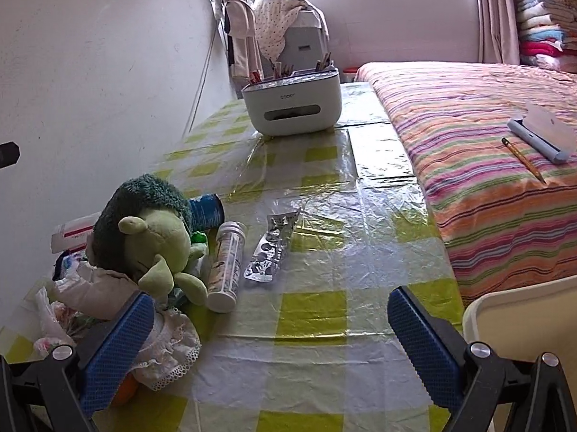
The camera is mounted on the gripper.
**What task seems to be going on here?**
The gripper may be about to pick up or tidy items on the table, though nothing is held yet.

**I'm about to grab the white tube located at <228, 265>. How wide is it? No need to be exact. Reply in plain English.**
About 28 mm.

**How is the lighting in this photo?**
Daylight-like, with glare on the shiny tablecloth

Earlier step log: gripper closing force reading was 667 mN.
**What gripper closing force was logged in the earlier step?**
667 mN

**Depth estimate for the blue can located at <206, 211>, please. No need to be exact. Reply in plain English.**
Approximately 352 mm.

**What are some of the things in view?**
Plush toy, white tube, small packet, pencil, storage box, bed

